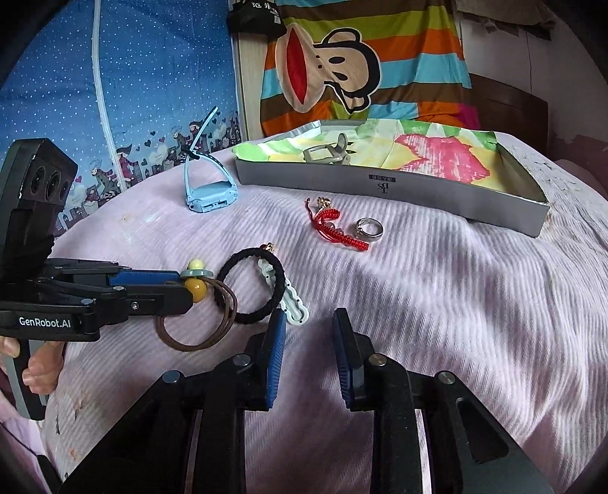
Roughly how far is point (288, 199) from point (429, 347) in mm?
167

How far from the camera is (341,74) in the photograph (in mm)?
1073

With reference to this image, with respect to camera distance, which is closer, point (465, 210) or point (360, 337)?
point (360, 337)

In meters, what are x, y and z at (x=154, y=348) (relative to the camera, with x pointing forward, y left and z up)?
(0.102, 0.084, -0.051)

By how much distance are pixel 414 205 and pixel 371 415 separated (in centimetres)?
15.1

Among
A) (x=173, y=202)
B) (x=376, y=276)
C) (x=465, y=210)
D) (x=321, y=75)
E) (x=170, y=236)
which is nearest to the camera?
(x=376, y=276)

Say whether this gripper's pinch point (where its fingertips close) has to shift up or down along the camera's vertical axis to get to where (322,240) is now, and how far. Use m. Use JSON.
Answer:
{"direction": "up", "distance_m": 0.047}

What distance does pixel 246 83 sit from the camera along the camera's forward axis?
41.16 inches

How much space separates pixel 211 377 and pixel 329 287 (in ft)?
0.268

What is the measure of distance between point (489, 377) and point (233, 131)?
1.301 meters

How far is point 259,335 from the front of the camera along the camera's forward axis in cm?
9.8

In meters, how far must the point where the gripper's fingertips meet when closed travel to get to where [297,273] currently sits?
0.031

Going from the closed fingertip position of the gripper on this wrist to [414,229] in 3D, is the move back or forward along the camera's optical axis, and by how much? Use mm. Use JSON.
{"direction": "forward", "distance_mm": 21}

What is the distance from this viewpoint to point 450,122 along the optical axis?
0.907 metres

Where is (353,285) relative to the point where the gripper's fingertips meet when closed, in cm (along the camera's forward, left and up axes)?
(-0.4, -2.5, 2.0)

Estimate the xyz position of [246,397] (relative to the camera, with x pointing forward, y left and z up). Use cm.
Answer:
(6.3, 1.9, -4.5)

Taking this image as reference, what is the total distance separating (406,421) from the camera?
4.7 cm

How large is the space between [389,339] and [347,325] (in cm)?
2.2

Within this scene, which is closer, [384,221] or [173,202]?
[384,221]

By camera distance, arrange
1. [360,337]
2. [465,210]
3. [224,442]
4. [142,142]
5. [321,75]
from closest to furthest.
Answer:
[224,442], [360,337], [465,210], [142,142], [321,75]

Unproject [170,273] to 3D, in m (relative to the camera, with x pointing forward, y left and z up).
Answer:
(0.139, 0.092, -0.012)

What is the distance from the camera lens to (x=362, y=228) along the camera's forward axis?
162 millimetres

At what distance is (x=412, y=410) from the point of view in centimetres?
5.1

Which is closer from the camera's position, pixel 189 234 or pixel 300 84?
pixel 189 234

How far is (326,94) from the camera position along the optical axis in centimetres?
105.7

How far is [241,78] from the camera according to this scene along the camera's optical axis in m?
0.997
